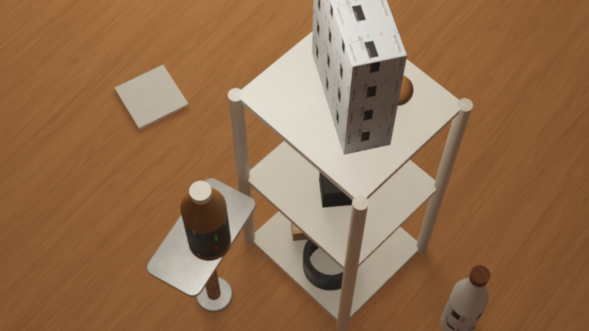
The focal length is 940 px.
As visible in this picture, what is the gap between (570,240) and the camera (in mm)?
1733

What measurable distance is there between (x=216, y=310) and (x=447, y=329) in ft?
1.32

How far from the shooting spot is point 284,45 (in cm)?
193.9

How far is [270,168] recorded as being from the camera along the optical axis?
1516 mm

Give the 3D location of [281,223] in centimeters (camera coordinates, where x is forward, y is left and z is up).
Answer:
(173.4, 2.4, -10.7)

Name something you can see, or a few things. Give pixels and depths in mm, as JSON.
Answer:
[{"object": "tile", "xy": [151, 96], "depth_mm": 1869}, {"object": "bottle", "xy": [206, 222], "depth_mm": 1320}, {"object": "box", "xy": [359, 69], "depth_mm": 1077}]

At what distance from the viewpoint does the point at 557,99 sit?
1.88 meters

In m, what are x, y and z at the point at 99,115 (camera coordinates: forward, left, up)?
(1.858, 0.384, 0.099)

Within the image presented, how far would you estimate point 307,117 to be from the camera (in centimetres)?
127.9

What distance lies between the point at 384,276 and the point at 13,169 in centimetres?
73.2

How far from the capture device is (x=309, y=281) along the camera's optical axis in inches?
65.99

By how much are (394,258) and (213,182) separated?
1.306ft

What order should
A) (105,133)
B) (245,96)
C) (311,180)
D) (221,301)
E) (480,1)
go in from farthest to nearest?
(480,1) → (105,133) → (221,301) → (311,180) → (245,96)

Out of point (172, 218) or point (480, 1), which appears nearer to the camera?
point (172, 218)

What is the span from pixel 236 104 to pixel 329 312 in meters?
0.51

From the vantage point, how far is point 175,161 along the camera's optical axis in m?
1.81

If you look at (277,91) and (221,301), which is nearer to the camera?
(277,91)

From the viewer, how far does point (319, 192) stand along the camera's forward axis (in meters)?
1.50
